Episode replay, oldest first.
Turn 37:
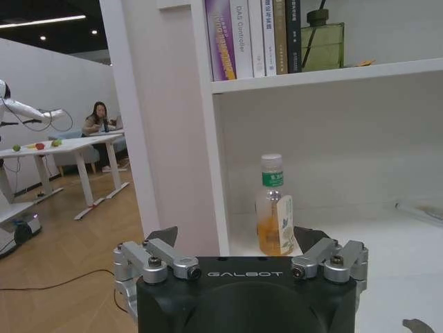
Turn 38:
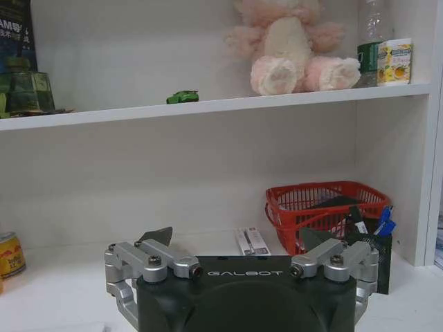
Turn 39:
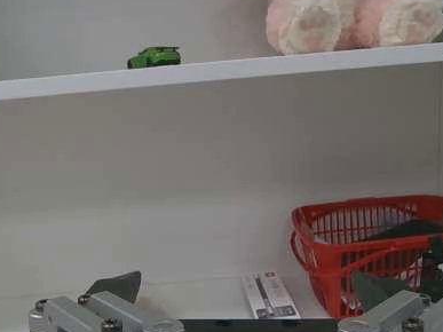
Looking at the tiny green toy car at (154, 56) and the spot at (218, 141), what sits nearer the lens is the tiny green toy car at (154, 56).
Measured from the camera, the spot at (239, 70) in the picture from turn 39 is 0.45 m away.
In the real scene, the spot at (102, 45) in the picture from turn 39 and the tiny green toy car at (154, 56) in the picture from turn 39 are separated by 0.20 m, point to point.
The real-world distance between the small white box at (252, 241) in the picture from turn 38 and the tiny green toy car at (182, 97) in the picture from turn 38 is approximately 0.36 m.
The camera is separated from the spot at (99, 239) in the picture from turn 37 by 2.33 m.
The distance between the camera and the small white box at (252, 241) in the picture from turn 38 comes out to 0.64 m.
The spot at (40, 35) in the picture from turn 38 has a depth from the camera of 0.63 m.
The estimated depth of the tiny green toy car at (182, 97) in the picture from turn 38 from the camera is 0.50 m.
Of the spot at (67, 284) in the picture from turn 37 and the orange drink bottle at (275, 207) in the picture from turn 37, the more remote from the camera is the spot at (67, 284) in the picture from turn 37.
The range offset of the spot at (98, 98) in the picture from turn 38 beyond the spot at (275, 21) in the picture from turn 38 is 0.12 m.
